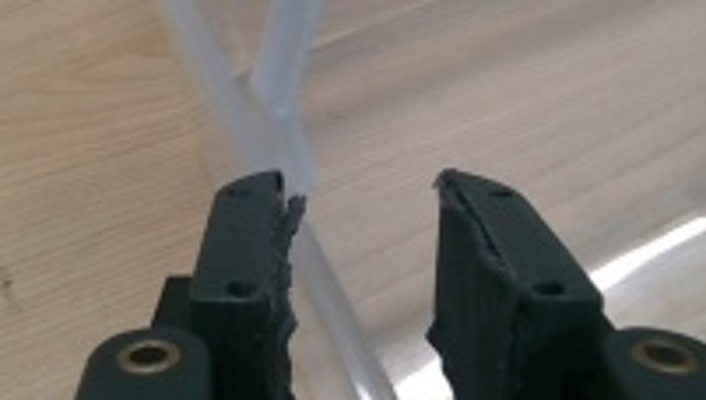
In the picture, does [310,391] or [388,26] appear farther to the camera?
[388,26]

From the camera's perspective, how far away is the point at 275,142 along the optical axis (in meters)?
0.238

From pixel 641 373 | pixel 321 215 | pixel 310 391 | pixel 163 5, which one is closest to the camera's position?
pixel 641 373

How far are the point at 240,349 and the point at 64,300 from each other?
149 millimetres

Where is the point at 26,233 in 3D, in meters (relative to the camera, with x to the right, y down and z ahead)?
(-0.097, 0.010, 0.218)

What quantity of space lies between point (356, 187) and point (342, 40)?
0.190 feet

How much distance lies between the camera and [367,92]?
0.249 metres

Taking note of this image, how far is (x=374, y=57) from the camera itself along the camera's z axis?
25.6cm

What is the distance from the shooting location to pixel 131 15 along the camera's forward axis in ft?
0.853

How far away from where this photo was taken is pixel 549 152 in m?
0.242

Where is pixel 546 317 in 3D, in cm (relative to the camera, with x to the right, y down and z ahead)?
(1.9, 1.2, 7.8)

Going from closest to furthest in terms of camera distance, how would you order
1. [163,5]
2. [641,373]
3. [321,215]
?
[641,373] < [321,215] < [163,5]

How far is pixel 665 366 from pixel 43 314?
17.7 centimetres

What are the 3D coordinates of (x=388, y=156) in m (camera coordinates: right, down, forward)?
(0.010, -0.014, 0.238)

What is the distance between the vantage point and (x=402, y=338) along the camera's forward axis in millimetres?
210

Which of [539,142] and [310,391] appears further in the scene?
[539,142]

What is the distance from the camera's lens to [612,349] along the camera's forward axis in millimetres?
76

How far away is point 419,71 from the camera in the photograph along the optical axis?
254mm

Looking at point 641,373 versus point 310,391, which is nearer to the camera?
point 641,373

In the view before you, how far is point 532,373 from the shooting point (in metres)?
0.079

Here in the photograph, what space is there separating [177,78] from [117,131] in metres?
0.027

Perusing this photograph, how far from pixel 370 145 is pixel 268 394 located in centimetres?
16.4
